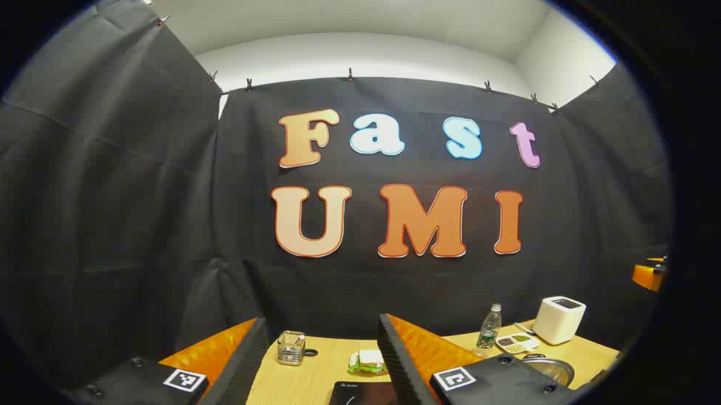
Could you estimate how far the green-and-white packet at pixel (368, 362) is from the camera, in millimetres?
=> 503 millimetres.
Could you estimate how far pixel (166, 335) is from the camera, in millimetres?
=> 402 millimetres.
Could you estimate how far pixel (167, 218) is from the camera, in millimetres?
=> 552 millimetres.
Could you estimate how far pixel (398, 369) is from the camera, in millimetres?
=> 82 millimetres.
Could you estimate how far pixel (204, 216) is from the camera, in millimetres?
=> 746 millimetres.
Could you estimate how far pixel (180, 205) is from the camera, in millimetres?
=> 624 millimetres.
